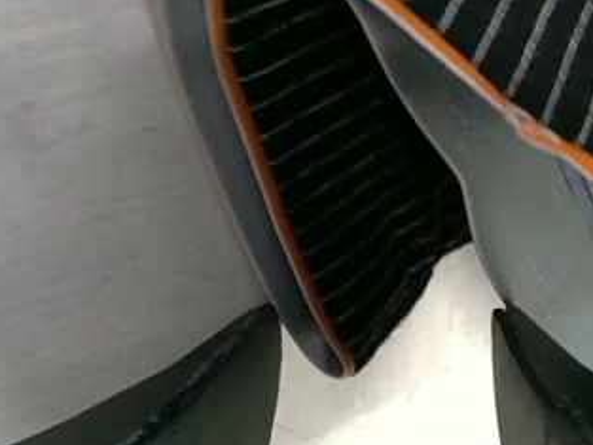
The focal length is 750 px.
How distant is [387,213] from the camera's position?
0.140 meters

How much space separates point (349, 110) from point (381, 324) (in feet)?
0.147

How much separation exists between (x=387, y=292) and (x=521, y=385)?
0.049 metres

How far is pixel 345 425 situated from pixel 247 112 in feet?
0.312

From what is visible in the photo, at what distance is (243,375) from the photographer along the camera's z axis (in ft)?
0.394

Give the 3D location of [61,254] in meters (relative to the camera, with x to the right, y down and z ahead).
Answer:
(-0.037, 0.005, 0.126)

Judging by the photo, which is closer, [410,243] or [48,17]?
[48,17]

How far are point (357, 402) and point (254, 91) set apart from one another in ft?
0.305

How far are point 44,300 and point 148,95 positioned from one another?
1.49 inches

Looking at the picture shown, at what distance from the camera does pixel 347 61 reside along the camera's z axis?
0.403ft

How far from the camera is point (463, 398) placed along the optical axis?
205 mm

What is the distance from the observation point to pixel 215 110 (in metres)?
0.121

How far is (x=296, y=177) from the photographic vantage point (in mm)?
128

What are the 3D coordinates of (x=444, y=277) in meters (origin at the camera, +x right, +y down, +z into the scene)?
(0.036, 0.013, 0.176)

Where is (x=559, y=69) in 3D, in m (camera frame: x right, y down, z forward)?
(0.034, -0.020, 0.092)

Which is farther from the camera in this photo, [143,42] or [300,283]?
[300,283]

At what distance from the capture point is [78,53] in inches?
4.44

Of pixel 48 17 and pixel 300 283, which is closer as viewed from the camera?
pixel 48 17

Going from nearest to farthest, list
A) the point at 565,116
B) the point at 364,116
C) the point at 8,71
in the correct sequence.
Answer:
the point at 565,116 → the point at 8,71 → the point at 364,116

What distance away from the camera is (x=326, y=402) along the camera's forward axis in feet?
0.577

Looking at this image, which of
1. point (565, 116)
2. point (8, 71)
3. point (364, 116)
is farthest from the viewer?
point (364, 116)

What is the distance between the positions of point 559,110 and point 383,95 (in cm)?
4.5

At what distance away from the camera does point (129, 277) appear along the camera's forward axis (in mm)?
134
